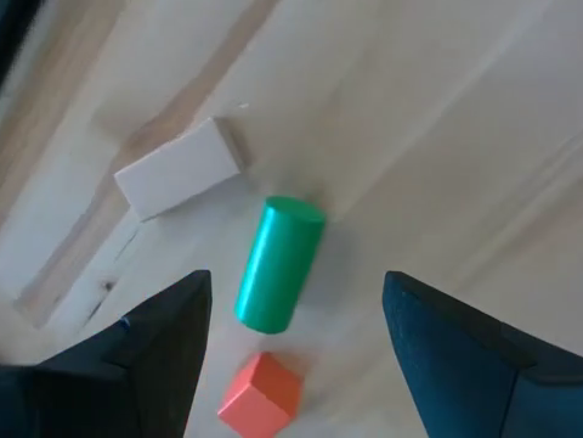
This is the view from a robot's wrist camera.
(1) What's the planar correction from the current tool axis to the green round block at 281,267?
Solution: Left 0.2 inches, then down 1.0 inches
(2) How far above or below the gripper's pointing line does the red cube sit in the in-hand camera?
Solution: Down 4.1 inches
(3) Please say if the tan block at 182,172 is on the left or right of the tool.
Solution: Left
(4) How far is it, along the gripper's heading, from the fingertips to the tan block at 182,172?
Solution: Roughly 3.6 inches
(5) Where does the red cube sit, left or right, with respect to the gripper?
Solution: Left
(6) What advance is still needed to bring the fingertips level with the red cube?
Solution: Roughly 2.8 inches
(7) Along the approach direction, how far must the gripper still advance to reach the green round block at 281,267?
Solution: Roughly 2.7 inches
